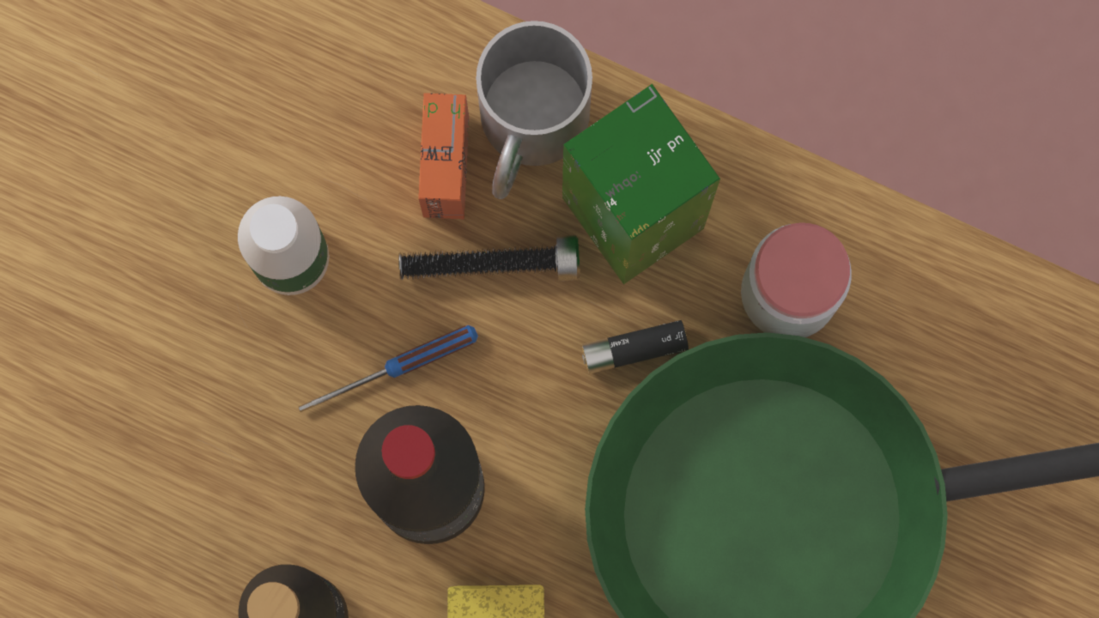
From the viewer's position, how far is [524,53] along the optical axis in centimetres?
201.3

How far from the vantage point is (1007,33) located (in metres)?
2.79

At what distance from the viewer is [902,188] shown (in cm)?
277.1

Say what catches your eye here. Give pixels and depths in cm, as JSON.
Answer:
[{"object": "jar", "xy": [796, 280], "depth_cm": 191.2}, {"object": "screwdriver", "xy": [409, 360], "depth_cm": 200.4}]

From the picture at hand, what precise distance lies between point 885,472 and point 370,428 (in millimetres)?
385

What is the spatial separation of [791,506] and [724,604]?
80 millimetres

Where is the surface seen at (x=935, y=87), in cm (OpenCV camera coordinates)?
(36.3, -20.9, 278.4)

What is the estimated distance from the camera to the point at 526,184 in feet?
6.67

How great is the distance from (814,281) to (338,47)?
0.38 metres

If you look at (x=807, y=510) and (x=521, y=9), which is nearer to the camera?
(x=807, y=510)

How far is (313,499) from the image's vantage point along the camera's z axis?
6.577 feet

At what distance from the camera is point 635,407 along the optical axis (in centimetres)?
197.7

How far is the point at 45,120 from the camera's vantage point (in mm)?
2039

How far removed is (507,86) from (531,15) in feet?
2.51

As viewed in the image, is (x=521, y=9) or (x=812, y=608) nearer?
(x=812, y=608)

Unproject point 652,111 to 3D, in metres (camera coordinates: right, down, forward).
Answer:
(0.064, -0.123, 1.838)

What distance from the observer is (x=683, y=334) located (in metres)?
2.00
